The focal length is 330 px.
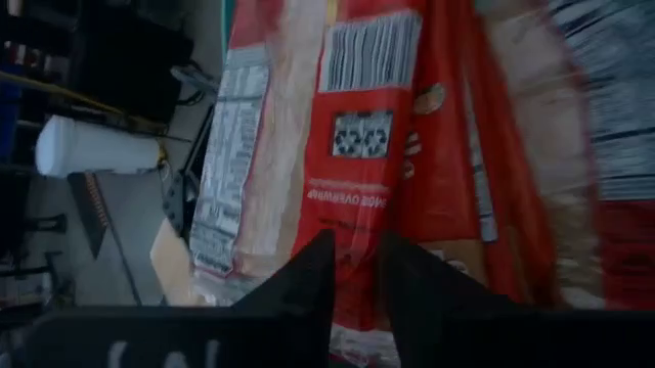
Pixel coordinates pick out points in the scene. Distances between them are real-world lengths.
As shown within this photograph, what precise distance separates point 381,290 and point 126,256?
2.920m

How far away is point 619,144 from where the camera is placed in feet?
0.403

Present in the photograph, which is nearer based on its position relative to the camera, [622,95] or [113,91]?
[622,95]

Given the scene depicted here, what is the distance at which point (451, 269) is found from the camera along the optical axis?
75mm

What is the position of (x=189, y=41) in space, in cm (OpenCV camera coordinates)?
(-88.7, -92.9, 208.5)

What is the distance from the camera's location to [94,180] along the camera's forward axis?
302.5 cm

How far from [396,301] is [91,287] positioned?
3647 millimetres

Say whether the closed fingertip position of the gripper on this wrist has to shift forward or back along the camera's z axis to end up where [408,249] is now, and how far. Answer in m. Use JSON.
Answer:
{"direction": "back", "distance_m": 0.023}

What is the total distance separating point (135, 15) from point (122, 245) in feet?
5.488

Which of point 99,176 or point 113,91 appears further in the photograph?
point 99,176

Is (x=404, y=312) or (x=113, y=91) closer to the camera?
(x=404, y=312)

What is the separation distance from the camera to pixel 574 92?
0.132m

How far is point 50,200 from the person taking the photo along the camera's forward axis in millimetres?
3810

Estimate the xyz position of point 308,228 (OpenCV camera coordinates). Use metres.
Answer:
(-0.008, 0.015, 0.119)

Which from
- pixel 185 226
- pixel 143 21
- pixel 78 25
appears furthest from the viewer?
pixel 143 21

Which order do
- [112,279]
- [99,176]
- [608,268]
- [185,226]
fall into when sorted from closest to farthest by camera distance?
1. [608,268]
2. [185,226]
3. [112,279]
4. [99,176]

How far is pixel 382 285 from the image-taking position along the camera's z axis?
9.7 centimetres

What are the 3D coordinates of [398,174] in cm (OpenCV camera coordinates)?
(2.3, -0.5, 11.2)

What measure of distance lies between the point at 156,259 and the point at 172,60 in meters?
1.868

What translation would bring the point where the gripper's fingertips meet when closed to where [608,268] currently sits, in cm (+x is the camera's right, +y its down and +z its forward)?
(9.3, 1.1, 1.1)

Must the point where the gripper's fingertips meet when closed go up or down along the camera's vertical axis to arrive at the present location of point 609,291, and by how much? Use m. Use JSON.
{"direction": "down", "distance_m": 0.019}

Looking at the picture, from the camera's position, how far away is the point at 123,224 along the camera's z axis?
8.497 feet

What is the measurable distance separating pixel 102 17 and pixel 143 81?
14.01 inches

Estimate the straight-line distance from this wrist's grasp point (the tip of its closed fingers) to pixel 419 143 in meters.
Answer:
0.041

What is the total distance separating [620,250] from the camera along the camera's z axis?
0.392 feet

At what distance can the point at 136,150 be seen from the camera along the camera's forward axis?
83.28 inches

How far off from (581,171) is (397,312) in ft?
0.331
